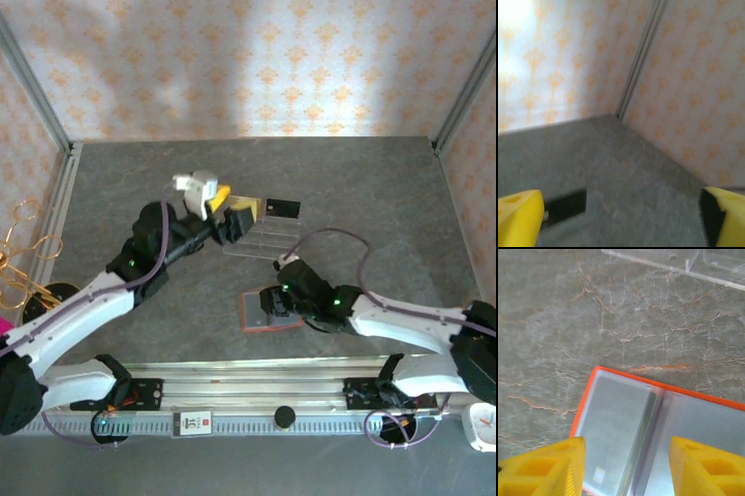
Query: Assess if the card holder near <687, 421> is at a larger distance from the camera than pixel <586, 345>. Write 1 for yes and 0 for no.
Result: 0
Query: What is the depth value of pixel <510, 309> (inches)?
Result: Pixel <510, 309> sits about 9.9 inches away.
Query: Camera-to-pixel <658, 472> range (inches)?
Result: 5.3 inches or so.
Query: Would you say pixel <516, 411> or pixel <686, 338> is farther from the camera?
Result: The farther one is pixel <516, 411>.
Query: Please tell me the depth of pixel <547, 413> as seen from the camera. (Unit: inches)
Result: About 7.8 inches.
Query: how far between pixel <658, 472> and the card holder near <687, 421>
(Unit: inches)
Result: Approximately 1.6 inches.
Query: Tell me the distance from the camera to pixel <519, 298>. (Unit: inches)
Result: It's 9.8 inches away.
